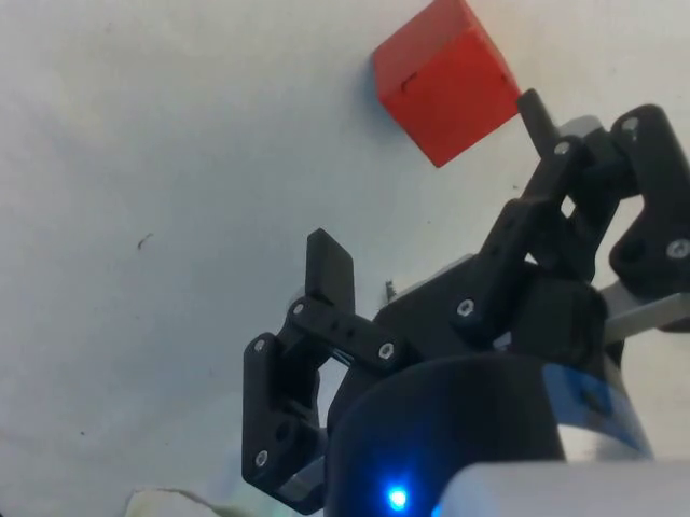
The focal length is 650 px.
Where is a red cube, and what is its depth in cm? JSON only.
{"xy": [446, 82], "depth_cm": 28.7}
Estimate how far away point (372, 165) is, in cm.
37.3
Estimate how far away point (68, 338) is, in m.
0.461
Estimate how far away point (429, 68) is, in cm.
28.3
